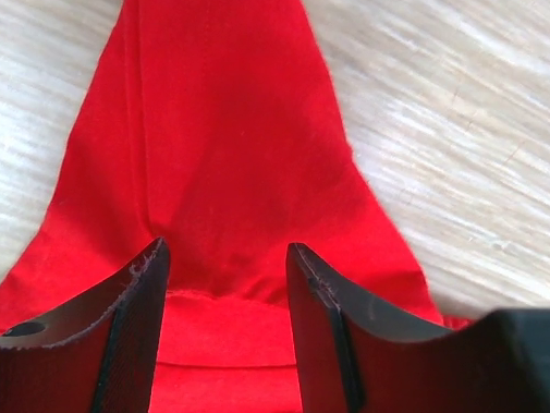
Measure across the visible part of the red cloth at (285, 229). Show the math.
True size ≈ 15.3 cm
Edges: (71, 137), (427, 290)
Size in the image = √((427 − 71)² + (290 − 137)²) = 387 px
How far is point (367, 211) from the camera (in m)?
0.164
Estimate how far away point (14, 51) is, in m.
0.134
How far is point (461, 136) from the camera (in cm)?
15.9
